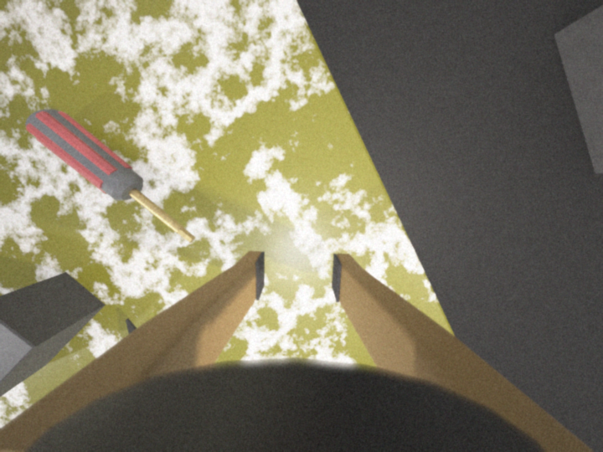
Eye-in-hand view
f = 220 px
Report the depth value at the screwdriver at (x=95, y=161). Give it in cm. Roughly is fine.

12

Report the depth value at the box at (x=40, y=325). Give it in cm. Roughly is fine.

13

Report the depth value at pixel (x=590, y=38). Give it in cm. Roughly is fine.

80

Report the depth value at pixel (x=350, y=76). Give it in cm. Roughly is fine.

92

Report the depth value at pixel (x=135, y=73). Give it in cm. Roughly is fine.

13

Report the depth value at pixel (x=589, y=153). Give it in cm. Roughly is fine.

97

